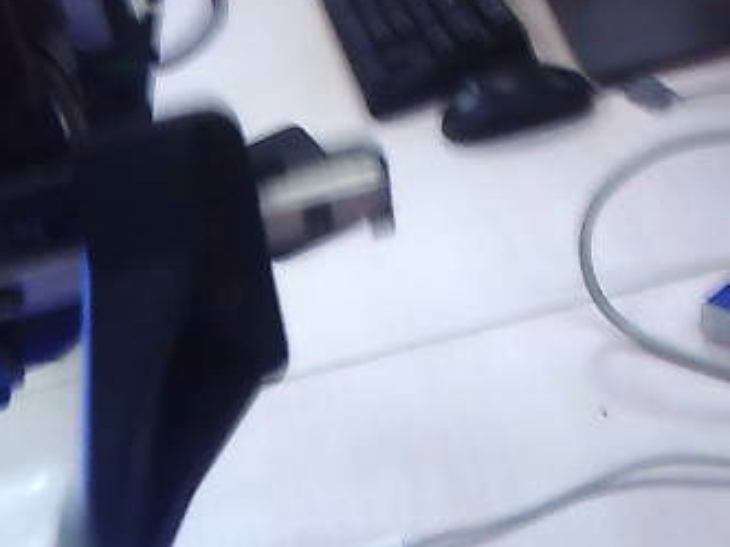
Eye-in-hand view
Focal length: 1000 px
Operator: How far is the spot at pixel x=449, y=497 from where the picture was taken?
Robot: Close to 501 millimetres.
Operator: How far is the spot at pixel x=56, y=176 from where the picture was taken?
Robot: Close to 185 millimetres.
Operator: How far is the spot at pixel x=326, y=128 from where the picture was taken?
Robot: Close to 847 millimetres.
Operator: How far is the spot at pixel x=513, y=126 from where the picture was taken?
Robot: Close to 764 millimetres.
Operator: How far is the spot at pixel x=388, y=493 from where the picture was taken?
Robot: Close to 512 millimetres.
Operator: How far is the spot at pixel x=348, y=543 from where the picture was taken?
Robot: Close to 492 millimetres.
